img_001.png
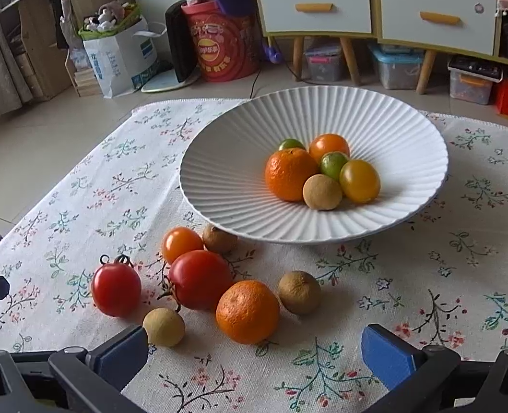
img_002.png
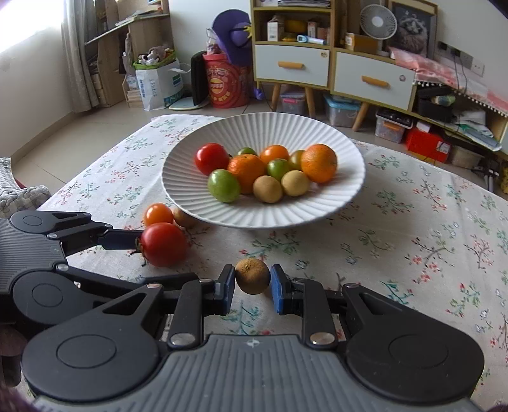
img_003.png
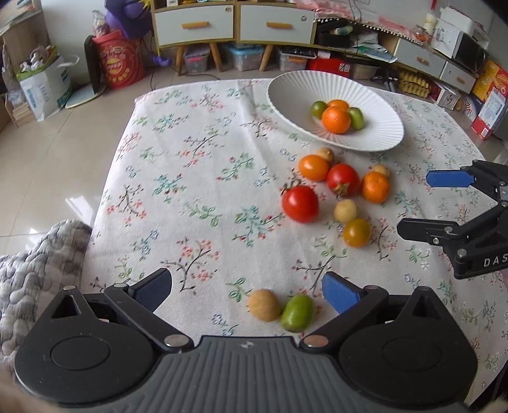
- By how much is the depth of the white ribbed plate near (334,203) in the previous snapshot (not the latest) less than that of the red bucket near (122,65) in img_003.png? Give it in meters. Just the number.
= 0.726
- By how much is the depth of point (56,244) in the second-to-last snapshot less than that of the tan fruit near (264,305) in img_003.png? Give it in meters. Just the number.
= 0.059
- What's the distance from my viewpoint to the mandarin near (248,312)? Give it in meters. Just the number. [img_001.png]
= 0.185
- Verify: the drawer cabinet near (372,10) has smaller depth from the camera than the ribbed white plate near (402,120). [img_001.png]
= No.
